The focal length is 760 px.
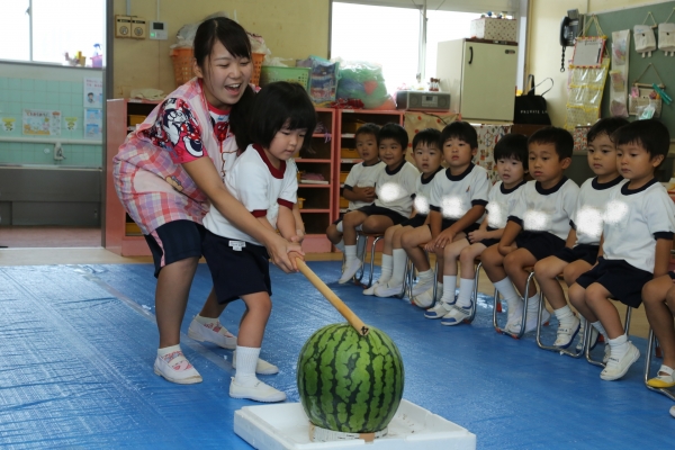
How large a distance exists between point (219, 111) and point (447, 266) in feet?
5.69

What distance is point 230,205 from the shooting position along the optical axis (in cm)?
240

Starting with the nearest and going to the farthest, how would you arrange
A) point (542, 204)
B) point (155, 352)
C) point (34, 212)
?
1. point (155, 352)
2. point (542, 204)
3. point (34, 212)

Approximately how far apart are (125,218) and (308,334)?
2940 mm

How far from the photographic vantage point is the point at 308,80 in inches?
246

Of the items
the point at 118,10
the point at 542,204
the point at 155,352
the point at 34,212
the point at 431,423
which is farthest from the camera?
the point at 34,212

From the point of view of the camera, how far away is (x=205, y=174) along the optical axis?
8.11 ft

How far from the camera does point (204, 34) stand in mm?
2529

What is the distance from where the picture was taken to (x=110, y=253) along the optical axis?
600 cm

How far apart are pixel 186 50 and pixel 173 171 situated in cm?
354

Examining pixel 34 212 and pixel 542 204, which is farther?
pixel 34 212

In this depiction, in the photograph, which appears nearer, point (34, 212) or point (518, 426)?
point (518, 426)

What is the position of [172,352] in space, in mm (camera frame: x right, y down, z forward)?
(-565, 438, 2615)

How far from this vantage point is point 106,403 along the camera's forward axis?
2.35 meters

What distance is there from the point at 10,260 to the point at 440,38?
4.45 meters

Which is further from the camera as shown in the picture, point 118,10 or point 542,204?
point 118,10

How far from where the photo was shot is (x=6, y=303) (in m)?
3.86

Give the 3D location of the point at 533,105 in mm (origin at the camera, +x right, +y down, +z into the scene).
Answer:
(1881, -1148, 7312)

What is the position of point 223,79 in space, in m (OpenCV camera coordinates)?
(-0.38, -0.48, 2.51)

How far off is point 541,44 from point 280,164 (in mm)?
5702

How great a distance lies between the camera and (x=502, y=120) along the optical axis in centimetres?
695

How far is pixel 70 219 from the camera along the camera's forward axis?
809cm

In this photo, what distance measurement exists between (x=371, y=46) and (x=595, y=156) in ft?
14.3
